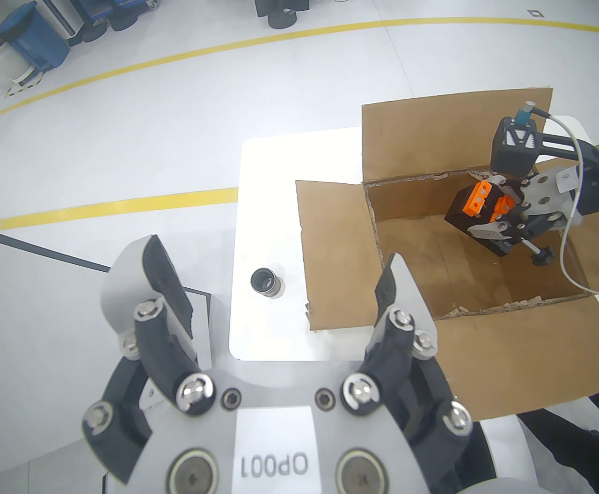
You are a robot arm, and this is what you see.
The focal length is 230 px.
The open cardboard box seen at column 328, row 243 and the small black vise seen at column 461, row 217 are 0.2 metres apart.
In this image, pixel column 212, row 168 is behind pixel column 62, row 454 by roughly 1.1 metres.
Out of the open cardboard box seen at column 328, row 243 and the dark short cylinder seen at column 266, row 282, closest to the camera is the open cardboard box.
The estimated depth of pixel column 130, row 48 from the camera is 2.1 metres.
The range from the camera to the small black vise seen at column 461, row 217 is 0.3 metres.
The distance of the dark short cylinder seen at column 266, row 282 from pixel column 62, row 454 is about 0.5 metres.
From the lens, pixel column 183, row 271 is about 1.2 metres away.
